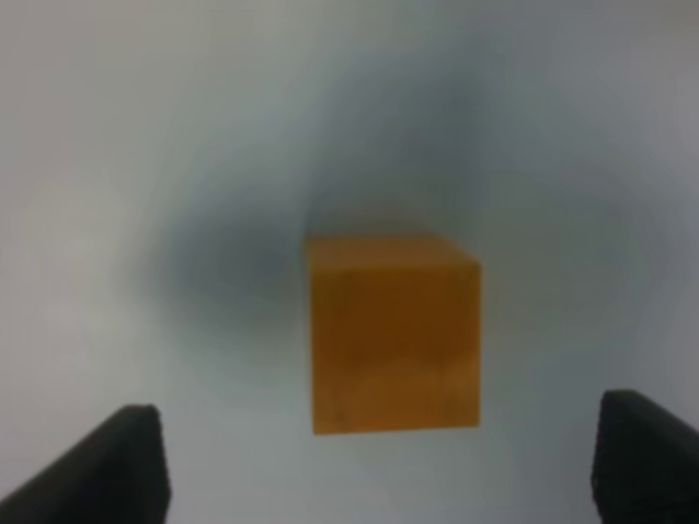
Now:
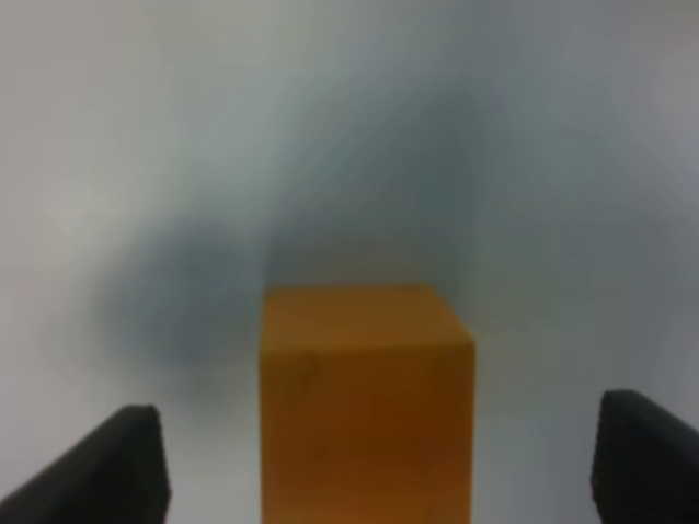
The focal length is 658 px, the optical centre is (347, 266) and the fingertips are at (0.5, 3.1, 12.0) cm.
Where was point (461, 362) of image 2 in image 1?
[469, 280]
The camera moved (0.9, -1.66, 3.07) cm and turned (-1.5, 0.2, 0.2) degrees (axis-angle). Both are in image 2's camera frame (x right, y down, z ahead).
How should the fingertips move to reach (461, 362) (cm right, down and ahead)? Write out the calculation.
In image 1: (469, 280)
Lens distortion: small
Without the rotation = (469, 280) rotated by (1.5, -0.2, -0.2) degrees = (467, 262)
Parallax in y = 262 − 362 = -100 px
Pixels from centre = 262 − 266 = -4 px
Depth = (focal length × move down − pixels from centre × move ahead) / parallax = (658 × (-1.66) − (-4) × 3.07) / (-100) = (-1092.28 − (-12.28)) / (-100) = -1080 / (-100) = 10.8 cm
Right of the camera = (x − centre x) × depth / focal length = (461 − 347) × 10.8 / 658 = 1.9 cm
Down from the camera = (y − centre y) × depth / focal length = (362 − 266) × 10.8 / 658 = 1.6 cm
From the fingertips = (right, down, depth) − fingertips = (1.9, 1.6, 10.8) − (0.5, 3.1, 12.0) = (1.4, -1.5, -1.2) cm
Between the fingers? no
